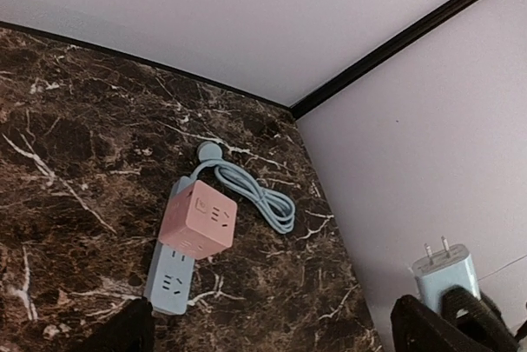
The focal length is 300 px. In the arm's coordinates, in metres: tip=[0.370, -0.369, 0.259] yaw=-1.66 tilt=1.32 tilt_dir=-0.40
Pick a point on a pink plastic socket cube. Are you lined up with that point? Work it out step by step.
Pink plastic socket cube: at (197, 228)
Going straight down, the gripper lands at: (81, 335)
Offset right in the picture ~ 0.059 m
Offset up in the picture ~ 0.121 m
Picture right, in the arm's axes = (cos(yaw), sin(yaw)) = (cos(-1.66), sin(-1.66)) = (-0.089, -0.996)
Picture up, in the arm's axes = (-sin(yaw), cos(yaw)) = (0.996, -0.089)
Move = offset right * picture right + offset up * picture up = 0.059 * (-0.089, -0.996) + 0.121 * (0.996, -0.089) = (0.115, -0.070) m
Goal = tip + move = (0.370, -0.369) + (0.115, -0.070) = (0.485, -0.439) m
Distance to move = sqrt(0.115**2 + (-0.070)**2) = 0.135 m
Lined up (within 0.02 m)? 0.135 >= 0.02, so no
